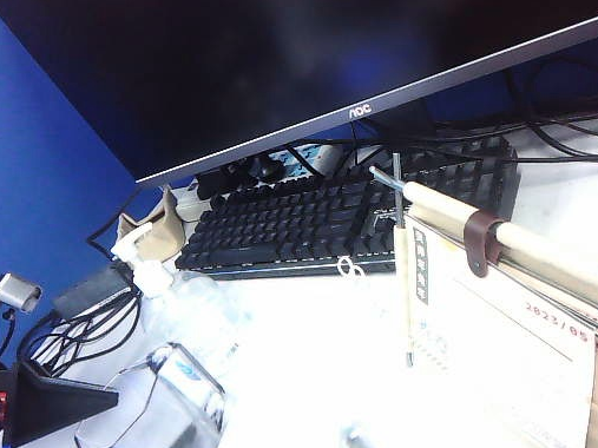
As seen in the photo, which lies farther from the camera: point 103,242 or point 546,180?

point 103,242

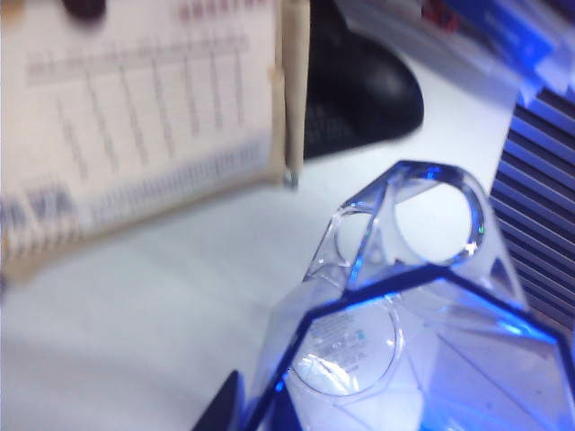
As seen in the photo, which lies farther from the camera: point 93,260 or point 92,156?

point 93,260

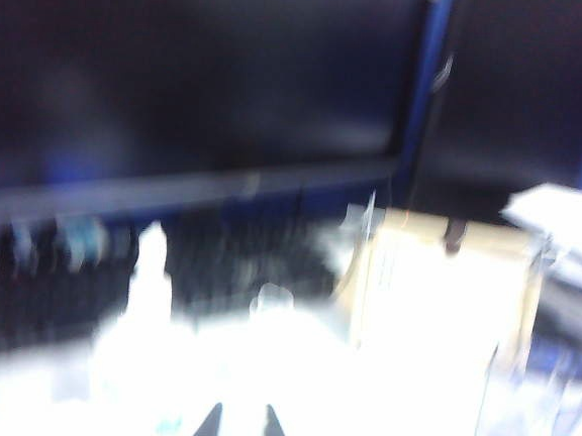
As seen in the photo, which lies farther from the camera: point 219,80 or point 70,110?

point 219,80

